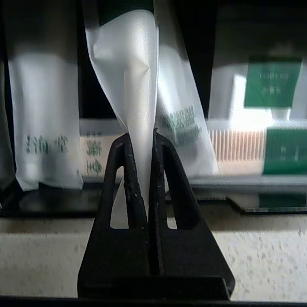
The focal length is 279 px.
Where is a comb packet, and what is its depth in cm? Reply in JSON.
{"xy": [275, 146], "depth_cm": 15.7}
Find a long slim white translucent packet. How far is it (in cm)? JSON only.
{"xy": [128, 72], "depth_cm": 11.6}
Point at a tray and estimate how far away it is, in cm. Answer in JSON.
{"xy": [89, 200], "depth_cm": 14.9}
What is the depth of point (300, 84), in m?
0.15
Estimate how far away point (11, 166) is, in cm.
15.5
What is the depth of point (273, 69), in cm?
15.1
